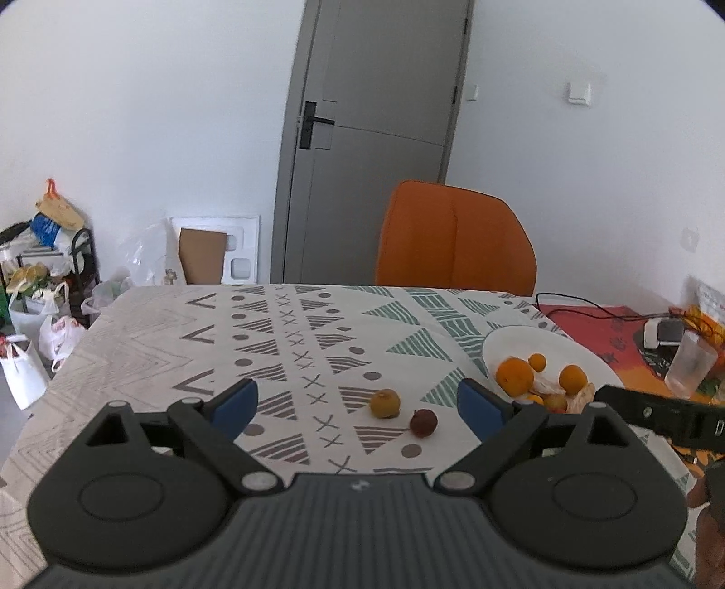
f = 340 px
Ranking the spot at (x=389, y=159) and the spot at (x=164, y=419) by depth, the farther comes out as the spot at (x=389, y=159).
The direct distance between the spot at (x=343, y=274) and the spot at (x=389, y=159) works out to 0.67 m.
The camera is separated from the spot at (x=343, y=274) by 1.84 m.
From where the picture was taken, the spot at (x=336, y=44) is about 1.26 m away.
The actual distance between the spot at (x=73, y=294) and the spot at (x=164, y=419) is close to 1.73 m.
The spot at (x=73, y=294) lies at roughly 1.20 m from the camera.
